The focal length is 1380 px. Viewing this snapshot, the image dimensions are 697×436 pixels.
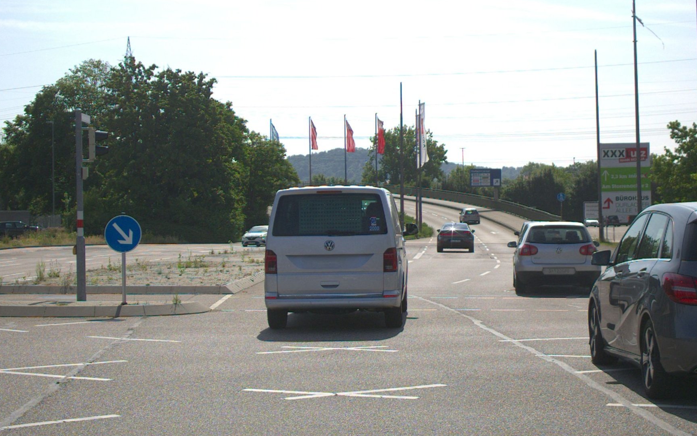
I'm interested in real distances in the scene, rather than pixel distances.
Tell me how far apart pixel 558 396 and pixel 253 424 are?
2.68 meters

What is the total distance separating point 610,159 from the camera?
260 ft

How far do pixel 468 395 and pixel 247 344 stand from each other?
548cm

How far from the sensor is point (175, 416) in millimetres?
10172

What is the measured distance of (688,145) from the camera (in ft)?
238

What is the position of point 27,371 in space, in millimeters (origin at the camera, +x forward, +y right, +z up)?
(13292, -3102, -1474)

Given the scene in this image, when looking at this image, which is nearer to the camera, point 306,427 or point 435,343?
point 306,427

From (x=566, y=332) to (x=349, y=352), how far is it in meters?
3.97

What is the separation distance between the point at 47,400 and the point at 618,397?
180 inches

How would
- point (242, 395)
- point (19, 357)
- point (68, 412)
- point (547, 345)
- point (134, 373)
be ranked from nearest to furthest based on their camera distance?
1. point (68, 412)
2. point (242, 395)
3. point (134, 373)
4. point (19, 357)
5. point (547, 345)

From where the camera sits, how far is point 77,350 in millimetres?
15396

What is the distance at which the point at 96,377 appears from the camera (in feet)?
42.2

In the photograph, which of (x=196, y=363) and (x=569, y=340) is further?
(x=569, y=340)

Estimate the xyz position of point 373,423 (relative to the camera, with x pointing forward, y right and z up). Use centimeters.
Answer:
(960, 17, -142)

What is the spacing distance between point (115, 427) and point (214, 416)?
2.53 ft

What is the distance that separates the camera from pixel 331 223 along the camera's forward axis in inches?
694

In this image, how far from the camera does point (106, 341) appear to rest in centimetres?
1673

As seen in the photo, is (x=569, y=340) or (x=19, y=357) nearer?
(x=19, y=357)

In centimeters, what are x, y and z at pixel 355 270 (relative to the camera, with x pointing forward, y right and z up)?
(1757, 9, -67)

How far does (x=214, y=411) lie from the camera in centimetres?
1047

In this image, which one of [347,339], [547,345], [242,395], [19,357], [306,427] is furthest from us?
[347,339]

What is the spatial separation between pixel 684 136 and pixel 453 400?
63836mm

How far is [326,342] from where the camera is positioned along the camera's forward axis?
652 inches
